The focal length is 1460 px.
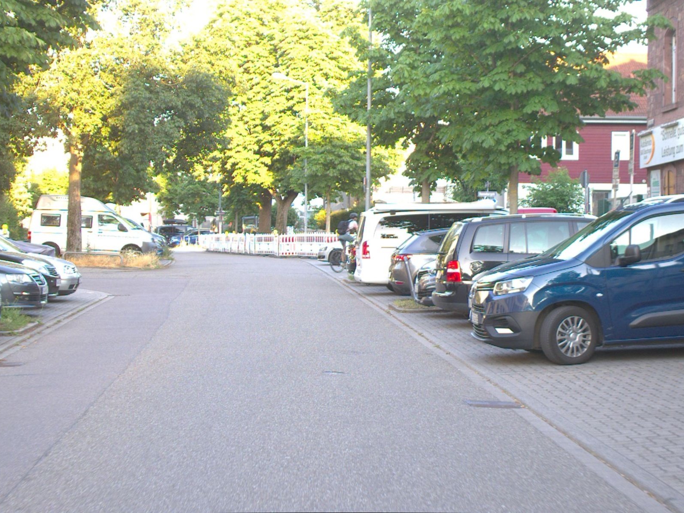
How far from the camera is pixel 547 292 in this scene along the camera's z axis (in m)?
15.8

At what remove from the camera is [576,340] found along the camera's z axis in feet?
51.7

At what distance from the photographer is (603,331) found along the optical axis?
15.9m

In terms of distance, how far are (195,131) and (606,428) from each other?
44.4 meters

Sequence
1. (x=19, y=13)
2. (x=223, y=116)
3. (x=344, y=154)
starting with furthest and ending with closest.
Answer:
(x=344, y=154)
(x=223, y=116)
(x=19, y=13)

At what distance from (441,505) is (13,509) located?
2.40m

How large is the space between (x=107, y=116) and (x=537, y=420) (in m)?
37.6

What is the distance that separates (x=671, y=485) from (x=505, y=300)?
283 inches

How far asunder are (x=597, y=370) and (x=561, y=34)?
10.4m

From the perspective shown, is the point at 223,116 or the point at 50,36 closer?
the point at 50,36

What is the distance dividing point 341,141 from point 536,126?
145ft

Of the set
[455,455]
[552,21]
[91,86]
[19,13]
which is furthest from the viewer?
[91,86]

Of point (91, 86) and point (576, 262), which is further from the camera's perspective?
point (91, 86)

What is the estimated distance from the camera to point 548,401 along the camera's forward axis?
13467 millimetres

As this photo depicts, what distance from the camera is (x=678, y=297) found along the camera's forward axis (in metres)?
15.8

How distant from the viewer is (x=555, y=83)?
2574cm

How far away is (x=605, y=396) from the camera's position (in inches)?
535

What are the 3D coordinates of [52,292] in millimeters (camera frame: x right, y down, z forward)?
(-4708, 574, 23792)

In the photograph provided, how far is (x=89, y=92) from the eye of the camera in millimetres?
50657

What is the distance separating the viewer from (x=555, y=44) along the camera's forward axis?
25.2m

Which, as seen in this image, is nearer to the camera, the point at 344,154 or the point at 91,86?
the point at 91,86

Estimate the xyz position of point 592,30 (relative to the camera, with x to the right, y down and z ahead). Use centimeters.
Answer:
(422, -380, 2473)

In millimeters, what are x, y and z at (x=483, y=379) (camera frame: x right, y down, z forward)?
(1508, 1303, 15619)
